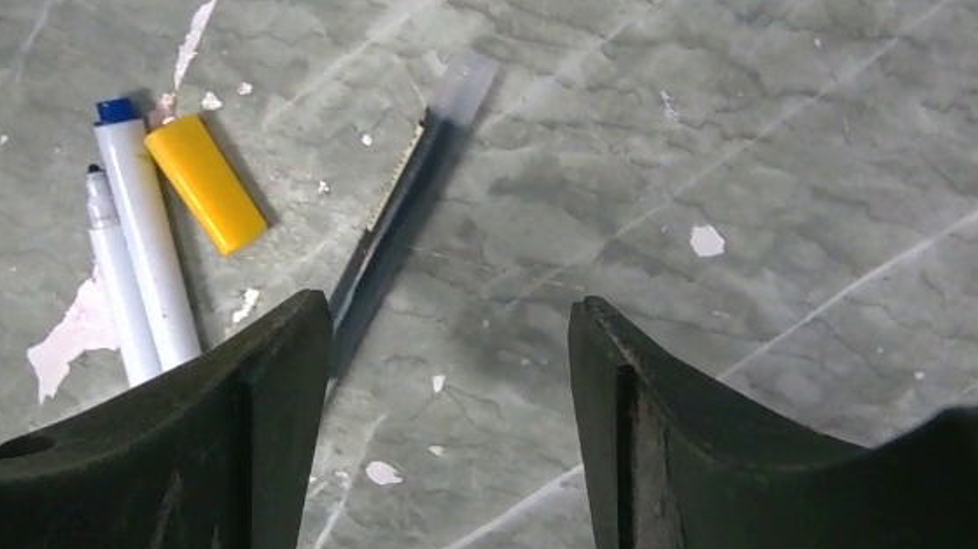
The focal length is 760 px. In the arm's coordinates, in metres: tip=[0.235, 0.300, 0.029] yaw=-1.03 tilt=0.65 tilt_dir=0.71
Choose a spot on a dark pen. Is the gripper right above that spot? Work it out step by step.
Dark pen: at (405, 215)
Where the gripper would land: (464, 280)
Error right in the image: about -0.012 m
Error up in the image: about 0.014 m
Image right, in the arm's axes = (cos(yaw), sin(yaw)) = (cos(-1.03), sin(-1.03)) = (0.515, -0.857)
Image up, in the arm's axes = (-sin(yaw), cos(yaw)) = (0.857, 0.515)
Move = error right * image right + error up * image up = -0.012 * (0.515, -0.857) + 0.014 * (0.857, 0.515) = (0.006, 0.017) m
New position = tip + move = (0.235, 0.300) + (0.006, 0.017) = (0.241, 0.317) m
Length of the move = sqrt(0.006^2 + 0.017^2) = 0.018 m
Lined up (within 0.02 m)? 0.018 < 0.02, so yes
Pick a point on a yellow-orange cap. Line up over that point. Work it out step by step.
Yellow-orange cap: at (207, 182)
Where the gripper would land: (464, 280)
Error right in the image: about -0.054 m
Error up in the image: about 0.022 m
Image right, in the arm's axes = (cos(yaw), sin(yaw)) = (cos(-1.03), sin(-1.03)) = (0.515, -0.857)
Image up, in the arm's axes = (-sin(yaw), cos(yaw)) = (0.857, 0.515)
Move = error right * image right + error up * image up = -0.054 * (0.515, -0.857) + 0.022 * (0.857, 0.515) = (-0.009, 0.058) m
New position = tip + move = (0.235, 0.300) + (-0.009, 0.058) = (0.226, 0.358) m
Length of the move = sqrt((-0.009)^2 + 0.058^2) = 0.059 m
Lined up before moving (within 0.02 m)? 0.059 >= 0.02, so no
